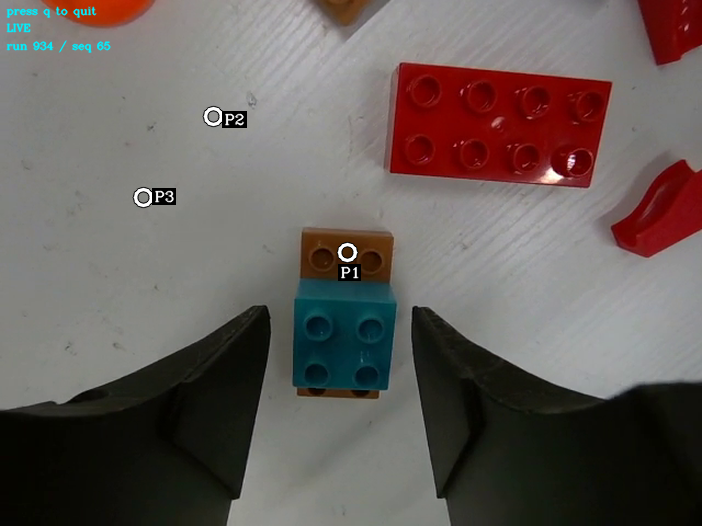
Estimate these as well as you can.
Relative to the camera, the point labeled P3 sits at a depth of 14.9 cm.
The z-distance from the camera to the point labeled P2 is 14.2 cm.
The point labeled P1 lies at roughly 14.5 cm from the camera.
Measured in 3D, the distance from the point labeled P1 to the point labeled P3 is 7.4 cm.
